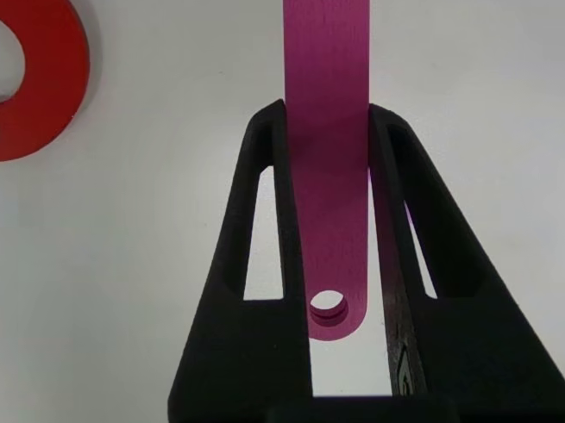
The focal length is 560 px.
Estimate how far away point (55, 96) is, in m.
0.191
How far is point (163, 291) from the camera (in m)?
0.224
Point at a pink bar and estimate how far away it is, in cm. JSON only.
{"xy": [326, 187], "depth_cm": 12.7}
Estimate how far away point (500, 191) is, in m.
0.238
